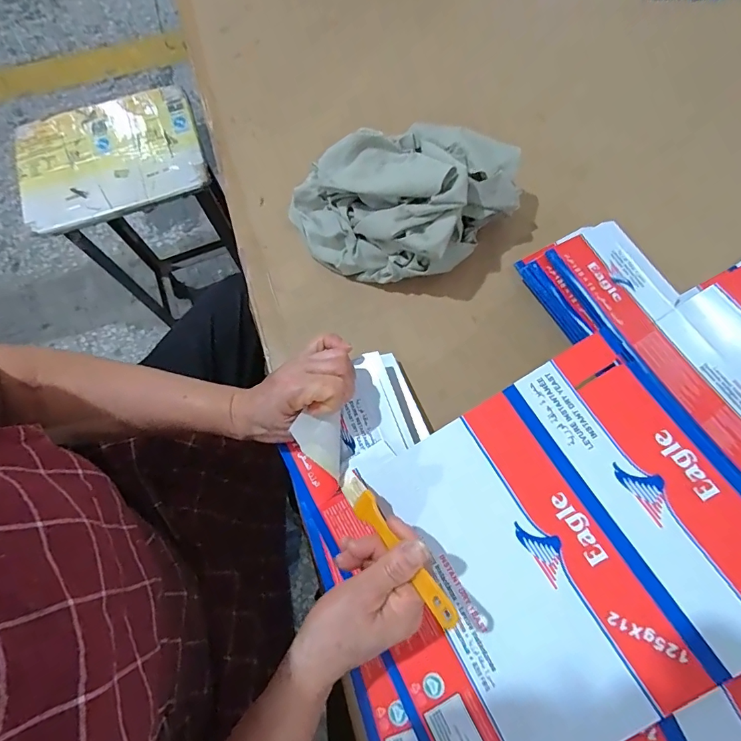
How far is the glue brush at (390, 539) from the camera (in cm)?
32.0
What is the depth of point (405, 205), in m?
0.391
